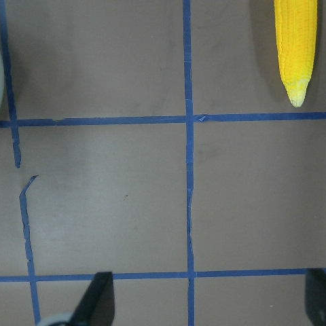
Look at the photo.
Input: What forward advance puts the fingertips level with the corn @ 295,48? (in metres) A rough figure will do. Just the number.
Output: 0.24
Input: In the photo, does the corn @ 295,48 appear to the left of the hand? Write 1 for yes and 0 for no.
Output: 0
